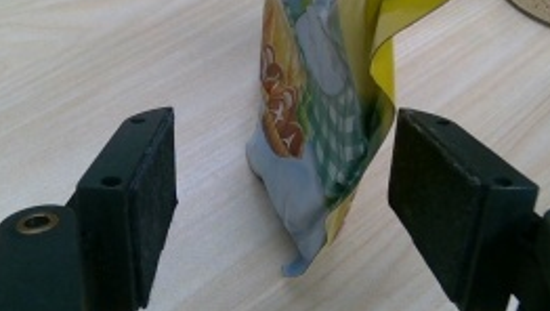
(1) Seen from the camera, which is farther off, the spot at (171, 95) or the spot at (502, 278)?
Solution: The spot at (171, 95) is farther.
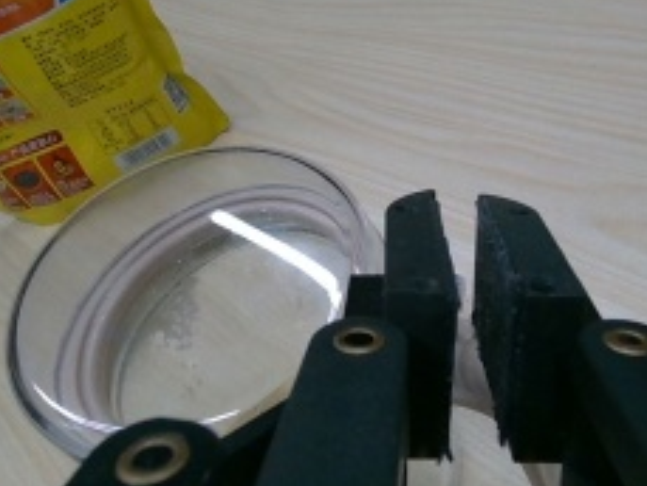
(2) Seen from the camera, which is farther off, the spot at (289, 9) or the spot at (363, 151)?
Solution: The spot at (289, 9) is farther.
